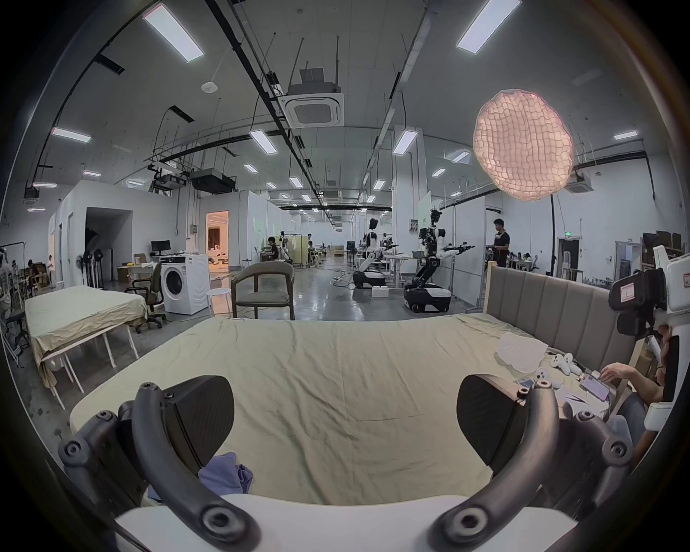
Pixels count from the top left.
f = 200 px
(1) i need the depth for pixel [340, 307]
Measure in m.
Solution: 3.204 metres
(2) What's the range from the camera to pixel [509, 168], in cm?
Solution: 105.5 centimetres
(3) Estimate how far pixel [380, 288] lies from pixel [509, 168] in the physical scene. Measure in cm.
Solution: 299.3 centimetres
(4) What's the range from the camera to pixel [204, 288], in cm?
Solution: 264.3 centimetres
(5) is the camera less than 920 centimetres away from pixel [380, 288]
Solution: yes
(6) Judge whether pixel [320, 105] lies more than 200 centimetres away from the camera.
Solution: yes
